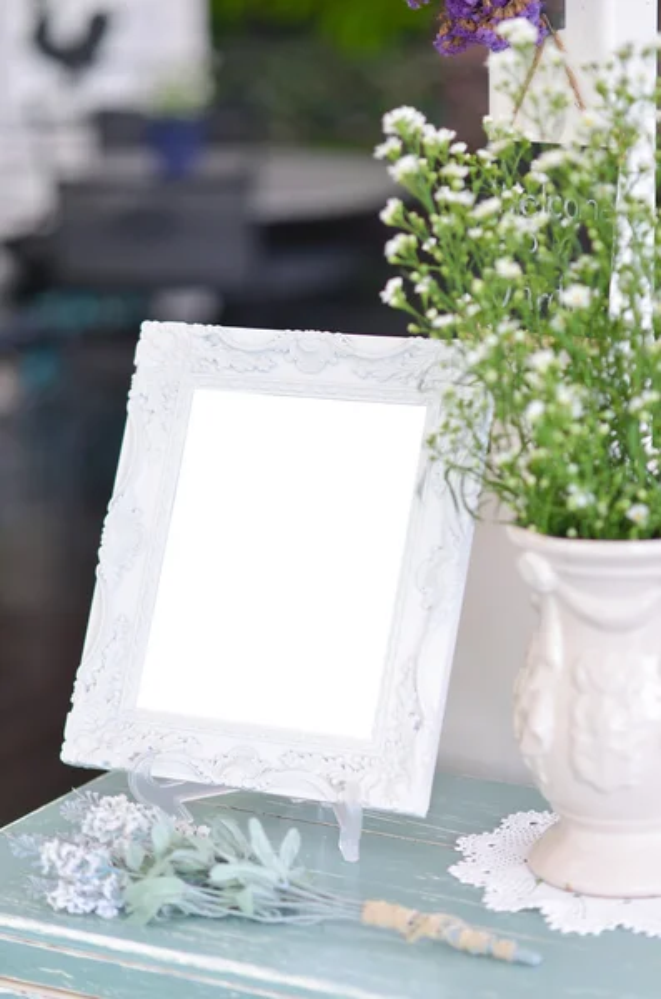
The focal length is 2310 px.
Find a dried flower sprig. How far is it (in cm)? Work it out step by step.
Position in the image: (212, 879)
Opposite edges: (17, 839), (536, 954)
Apparent span = √((536 − 17)² + (954 − 839)²) = 532 px
Actual span ≈ 27.2 cm
Distance from the camera = focal length × actual span / apparent span = 2310 × 27.2 / 532 = 118.1 cm
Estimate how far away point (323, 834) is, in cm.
127.0
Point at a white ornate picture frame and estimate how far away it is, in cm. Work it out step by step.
Position in the image: (145, 553)
Opposite edges: (272, 790), (275, 333)
Apparent span = √((275 − 272)² + (790 − 333)²) = 457 px
Actual span ≈ 24.9 cm
Distance from the camera = focal length × actual span / apparent span = 2310 × 24.9 / 457 = 125.9 cm
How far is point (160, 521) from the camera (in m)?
1.293
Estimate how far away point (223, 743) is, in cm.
124.2
